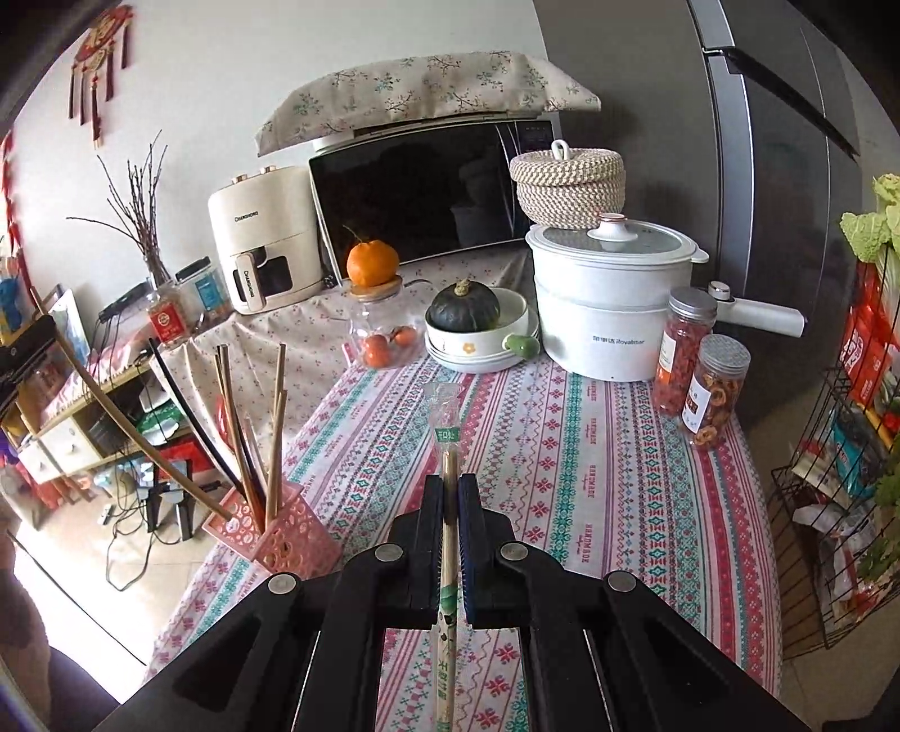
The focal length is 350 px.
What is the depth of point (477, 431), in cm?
41.2
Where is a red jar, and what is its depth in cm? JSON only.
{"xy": [692, 308], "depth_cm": 28.4}
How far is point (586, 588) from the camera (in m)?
0.070
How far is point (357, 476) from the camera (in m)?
0.381
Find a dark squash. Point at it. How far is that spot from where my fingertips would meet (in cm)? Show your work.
Where the fingertips would meet: pixel (455, 491), depth ≈ 12.9 cm
Dark squash: pixel (467, 306), depth ≈ 46.1 cm
Ahead = object depth - fingertip depth = 46.1 - 12.9 = 33.2 cm
Right of the fingertips ≈ 1.9 cm
Down from the fingertips ≈ -15.9 cm
Distance = sqrt(ahead^2 + right^2 + down^2) = sqrt(33.2^2 + 1.9^2 + (-15.9)^2) = 36.9 cm
